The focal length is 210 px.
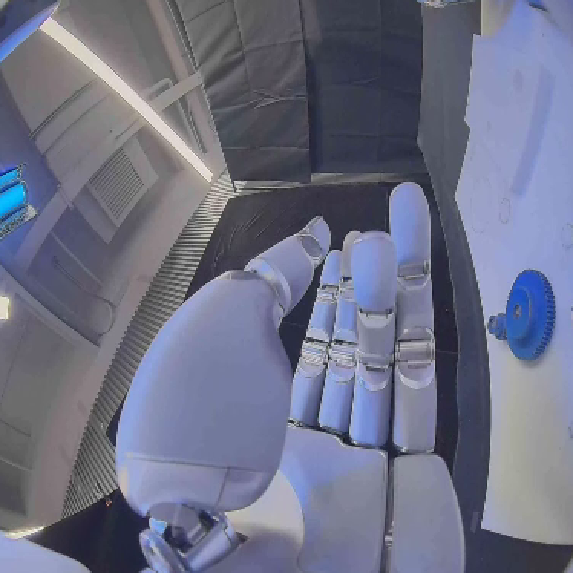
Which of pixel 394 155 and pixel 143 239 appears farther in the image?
pixel 143 239

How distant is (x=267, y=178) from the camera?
1218 mm

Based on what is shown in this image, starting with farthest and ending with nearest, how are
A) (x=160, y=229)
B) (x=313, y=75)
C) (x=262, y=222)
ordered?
1. (x=160, y=229)
2. (x=262, y=222)
3. (x=313, y=75)

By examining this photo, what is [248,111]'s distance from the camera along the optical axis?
0.976m

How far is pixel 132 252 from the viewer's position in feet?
4.584

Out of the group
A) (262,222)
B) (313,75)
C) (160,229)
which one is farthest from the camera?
(160,229)

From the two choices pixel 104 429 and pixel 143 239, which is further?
pixel 143 239

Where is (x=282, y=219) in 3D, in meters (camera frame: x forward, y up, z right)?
(1.082, 0.282, -0.019)

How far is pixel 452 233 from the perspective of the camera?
12.22 inches

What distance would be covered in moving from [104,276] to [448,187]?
6.334ft

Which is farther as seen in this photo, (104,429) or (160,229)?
(160,229)

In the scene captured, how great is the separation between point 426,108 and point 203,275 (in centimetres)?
113.0

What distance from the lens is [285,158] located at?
111.0 cm

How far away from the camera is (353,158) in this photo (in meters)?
1.039

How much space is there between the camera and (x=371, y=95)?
2.666 ft

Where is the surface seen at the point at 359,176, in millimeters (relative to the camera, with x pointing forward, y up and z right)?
(1071, 490, 403)

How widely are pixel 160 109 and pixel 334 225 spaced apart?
159.6cm

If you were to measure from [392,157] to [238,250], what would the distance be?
0.925 m

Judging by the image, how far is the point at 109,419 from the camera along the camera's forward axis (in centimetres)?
89.1

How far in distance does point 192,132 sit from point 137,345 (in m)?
1.908

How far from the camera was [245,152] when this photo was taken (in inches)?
44.59

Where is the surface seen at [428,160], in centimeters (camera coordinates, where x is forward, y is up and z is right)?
(44.3, 26.9, 36.9)

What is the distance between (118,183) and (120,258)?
0.487 meters
